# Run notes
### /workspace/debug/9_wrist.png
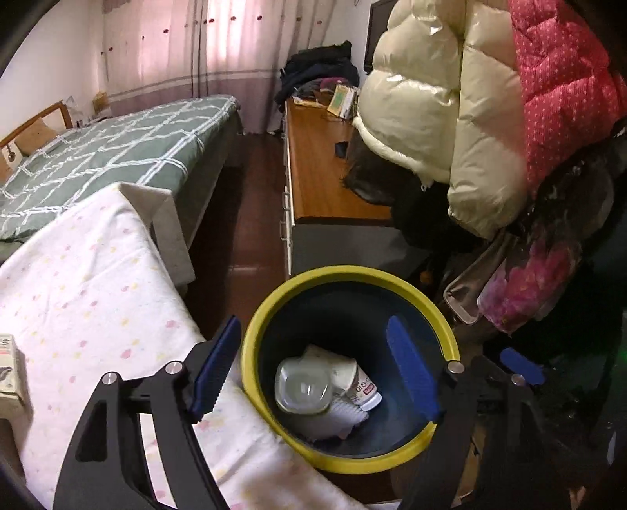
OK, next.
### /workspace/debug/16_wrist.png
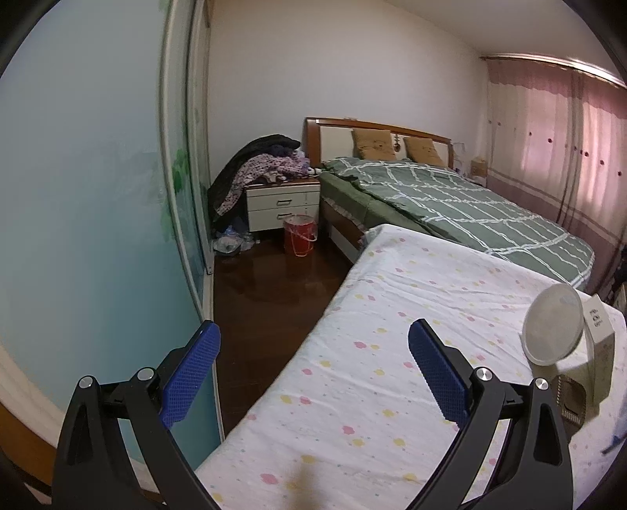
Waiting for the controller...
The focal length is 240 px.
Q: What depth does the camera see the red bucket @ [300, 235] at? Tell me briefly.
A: The camera is 175.6 cm from the red bucket @ [300, 235].
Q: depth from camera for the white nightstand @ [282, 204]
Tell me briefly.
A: About 185.3 cm.
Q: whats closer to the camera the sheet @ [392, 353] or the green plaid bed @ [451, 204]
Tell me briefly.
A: The sheet is the nearer one.
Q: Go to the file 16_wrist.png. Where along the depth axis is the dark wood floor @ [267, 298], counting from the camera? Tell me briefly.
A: Estimated at 143.1 cm.
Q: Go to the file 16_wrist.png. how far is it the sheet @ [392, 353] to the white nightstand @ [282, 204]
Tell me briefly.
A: My estimate is 175.1 cm.
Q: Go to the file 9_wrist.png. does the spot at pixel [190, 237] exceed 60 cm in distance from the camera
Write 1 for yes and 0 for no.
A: 1
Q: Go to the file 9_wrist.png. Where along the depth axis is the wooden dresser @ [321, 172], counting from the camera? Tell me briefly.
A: Its depth is about 74.1 cm.
